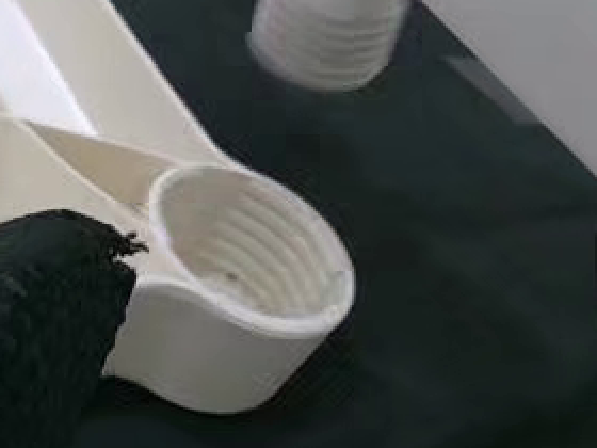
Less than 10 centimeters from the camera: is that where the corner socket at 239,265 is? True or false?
False
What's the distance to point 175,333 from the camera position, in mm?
201 millimeters
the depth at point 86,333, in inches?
3.6 inches
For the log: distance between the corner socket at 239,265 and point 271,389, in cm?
3.5 centimeters
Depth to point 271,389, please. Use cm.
23.0 centimeters
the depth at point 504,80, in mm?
537 millimeters
